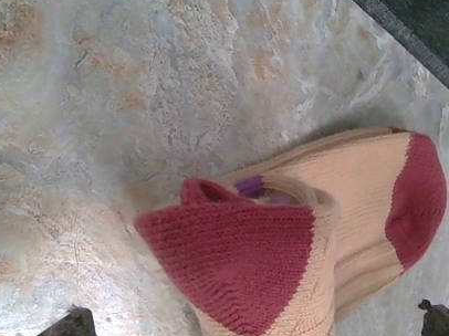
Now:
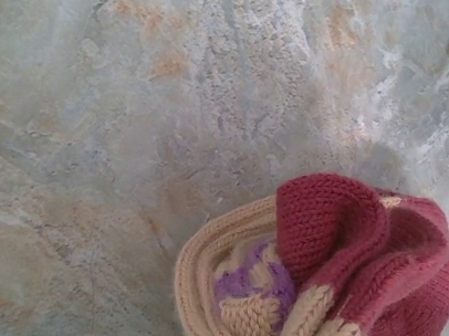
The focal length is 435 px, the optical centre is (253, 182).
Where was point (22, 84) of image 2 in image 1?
[26, 117]
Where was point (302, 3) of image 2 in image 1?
[231, 49]
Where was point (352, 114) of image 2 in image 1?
[276, 129]
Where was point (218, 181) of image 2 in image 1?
[169, 183]
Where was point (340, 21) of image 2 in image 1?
[262, 60]
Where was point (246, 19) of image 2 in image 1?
[186, 64]
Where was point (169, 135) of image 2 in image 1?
[131, 149]
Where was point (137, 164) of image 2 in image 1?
[108, 171]
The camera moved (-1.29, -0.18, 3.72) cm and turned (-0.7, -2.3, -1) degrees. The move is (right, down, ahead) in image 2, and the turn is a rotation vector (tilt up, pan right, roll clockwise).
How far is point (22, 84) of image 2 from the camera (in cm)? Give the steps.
Match in image 1: (26, 117)
Lens distortion: small
With the camera's turn undone = (26, 117) rotated by (0.7, 2.3, 1) degrees = (49, 109)
Parallax in x = 49 - 22 = 27 px
Pixels from centre = 49 - 253 = -204 px
Depth = (focal length * move right - pixels from centre * move ahead) / parallax = (435 * (-1.29) - (-204) * 3.72) / 27 = (-561.15 - (-758.88)) / 27 = 197.73 / 27 = 7.3 cm
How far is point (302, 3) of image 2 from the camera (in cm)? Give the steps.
Match in image 1: (231, 49)
Lens distortion: small
With the camera's turn undone = (231, 49) rotated by (0.7, 2.3, 1) degrees = (251, 43)
Parallax in x = 251 - 302 = -51 px
Pixels from centre = 251 - 253 = -2 px
Depth = (focal length * move right - pixels from centre * move ahead) / parallax = (435 * (-1.29) - (-2) * 3.72) / (-51) = (-561.15 - (-7.44)) / (-51) = -553.71 / (-51) = 10.9 cm
